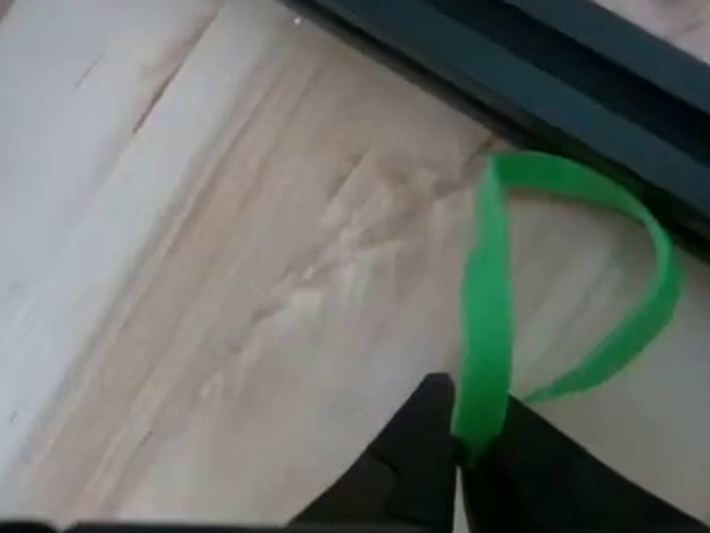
Q: From this vantage point, how far off is the wooden tabletop near column 147, row 270?
Options: 839mm | 134mm | 247mm | 455mm
A: 134mm
Q: From this vantage point, how far off is the black frame rail near column 705, row 154?
Options: 37mm | 94mm | 59mm | 150mm
A: 94mm
Q: From this vantage point, how far off is the spot at pixel column 287, row 364?
Options: 125mm | 68mm
A: 125mm
